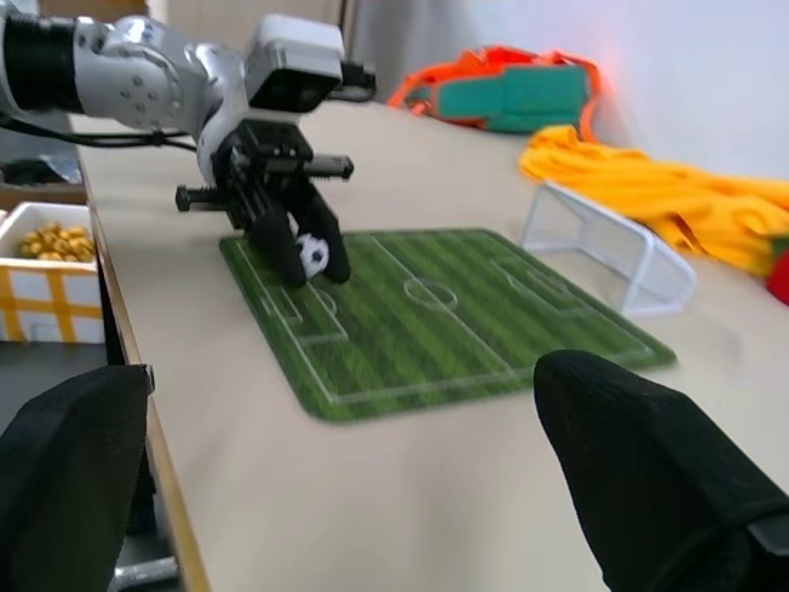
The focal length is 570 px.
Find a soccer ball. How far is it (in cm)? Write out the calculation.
Location: (314, 250)
Endpoints: (309, 234), (320, 271)
Size in pixels = sqrt((320 - 309)^2 + (271 - 234)^2) = 39 px
Actual size: about 2.2 cm
Distance = focal length * actual size / size in pixels = 570 * 2.2 / 39 = 32.2 cm
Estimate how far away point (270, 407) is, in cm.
25.4
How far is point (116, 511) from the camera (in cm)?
8.8
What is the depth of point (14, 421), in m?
0.07
